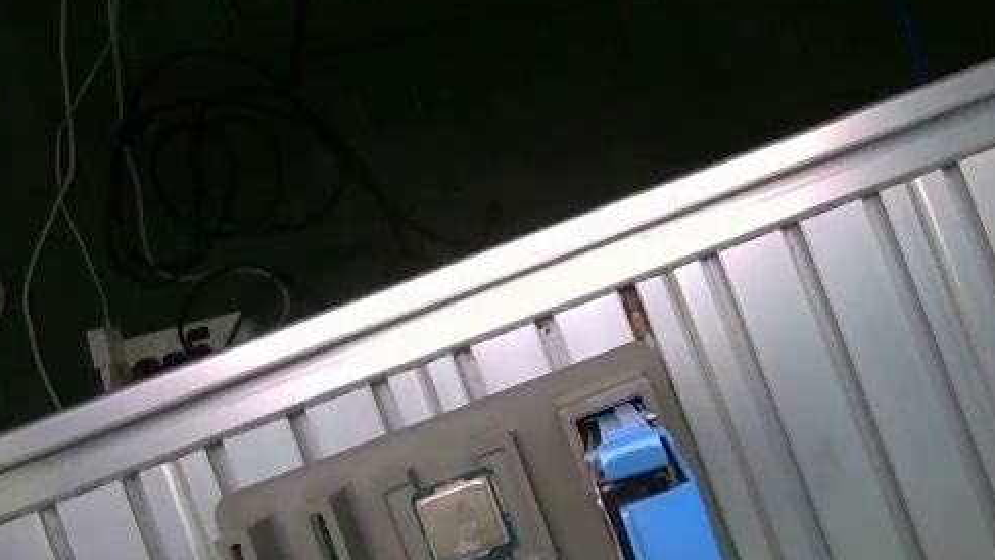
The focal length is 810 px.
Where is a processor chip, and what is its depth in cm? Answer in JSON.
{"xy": [462, 518], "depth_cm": 33.8}
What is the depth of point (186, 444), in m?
0.357
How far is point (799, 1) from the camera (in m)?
1.204
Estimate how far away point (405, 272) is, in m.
1.167
